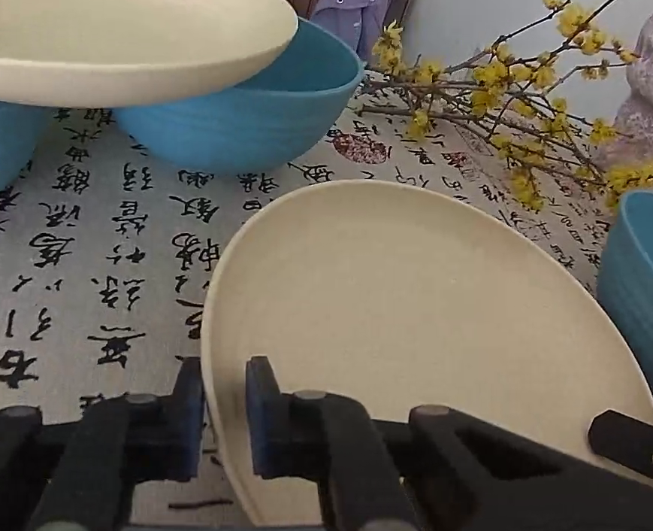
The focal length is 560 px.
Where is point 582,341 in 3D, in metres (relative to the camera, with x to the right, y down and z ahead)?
(0.119, 0.036, 0.239)

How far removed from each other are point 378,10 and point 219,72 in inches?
34.75

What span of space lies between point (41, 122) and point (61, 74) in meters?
0.075

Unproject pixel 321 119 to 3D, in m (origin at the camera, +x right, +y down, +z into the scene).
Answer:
(-0.002, -0.071, 0.269)

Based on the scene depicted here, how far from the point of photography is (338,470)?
3.09 inches

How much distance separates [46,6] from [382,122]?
0.258 m

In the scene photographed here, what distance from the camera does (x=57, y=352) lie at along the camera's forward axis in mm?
185

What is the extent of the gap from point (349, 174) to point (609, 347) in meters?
0.185

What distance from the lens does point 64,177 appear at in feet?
0.840

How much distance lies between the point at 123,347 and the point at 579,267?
29.3 centimetres

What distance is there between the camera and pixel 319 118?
267 mm

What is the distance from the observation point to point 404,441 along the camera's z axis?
0.097 m

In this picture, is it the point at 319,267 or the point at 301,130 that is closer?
the point at 319,267

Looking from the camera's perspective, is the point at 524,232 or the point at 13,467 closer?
the point at 13,467

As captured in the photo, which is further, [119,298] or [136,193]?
[136,193]

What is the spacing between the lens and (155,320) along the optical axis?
21.2 centimetres

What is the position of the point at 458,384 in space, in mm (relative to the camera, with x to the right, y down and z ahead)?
(56, 49, 225)

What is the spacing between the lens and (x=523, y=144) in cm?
47.6

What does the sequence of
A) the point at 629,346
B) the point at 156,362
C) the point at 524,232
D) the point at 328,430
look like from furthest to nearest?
the point at 524,232, the point at 629,346, the point at 156,362, the point at 328,430

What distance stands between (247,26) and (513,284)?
173 millimetres

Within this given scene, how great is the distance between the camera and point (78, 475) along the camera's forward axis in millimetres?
68

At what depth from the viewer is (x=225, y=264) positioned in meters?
0.172

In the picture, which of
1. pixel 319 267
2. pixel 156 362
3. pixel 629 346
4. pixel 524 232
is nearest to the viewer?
pixel 156 362
